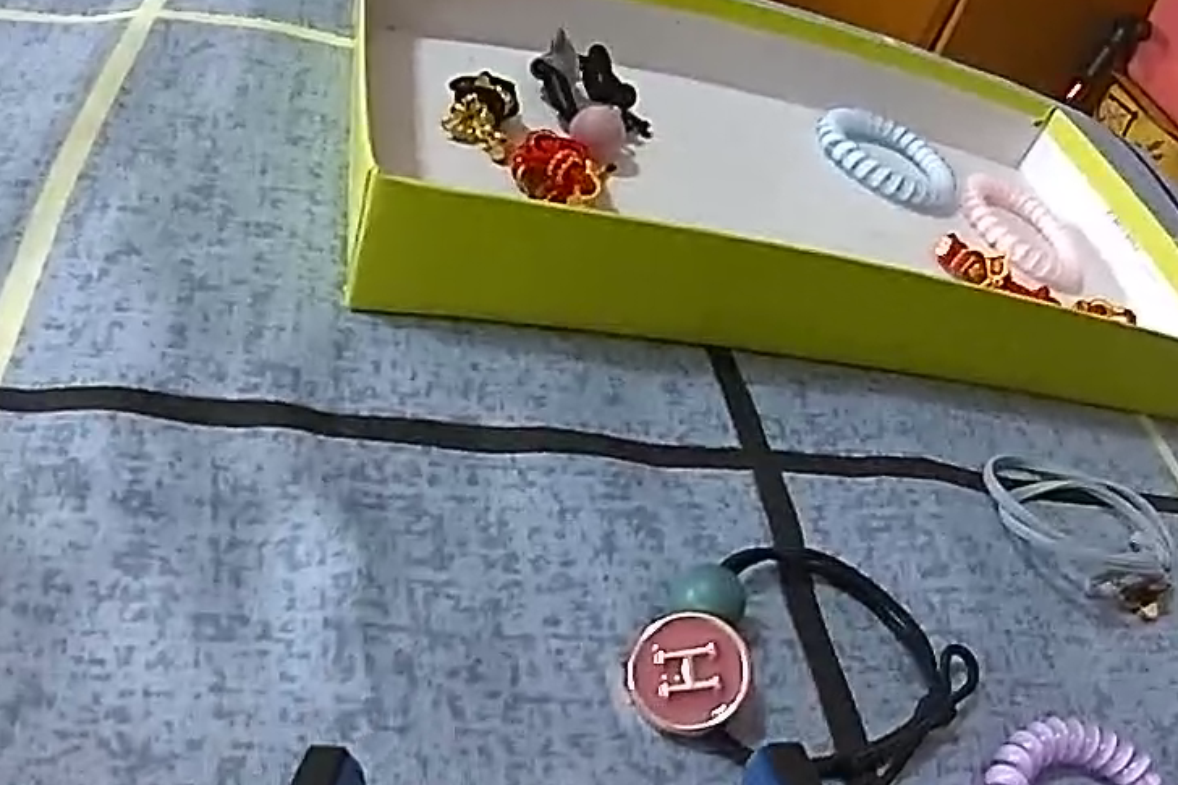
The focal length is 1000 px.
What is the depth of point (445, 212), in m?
0.185
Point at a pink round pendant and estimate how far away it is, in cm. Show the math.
Position in the image: (685, 667)
Opposite edges: (625, 674), (750, 674)
Apparent size = 750 - 625 = 125 px
True size ~ 2.0 cm
Depth = focal length * true size / apparent size = 1000 * 2.0 / 125 = 16.0 cm
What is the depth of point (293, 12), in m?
0.283
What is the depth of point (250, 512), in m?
0.163
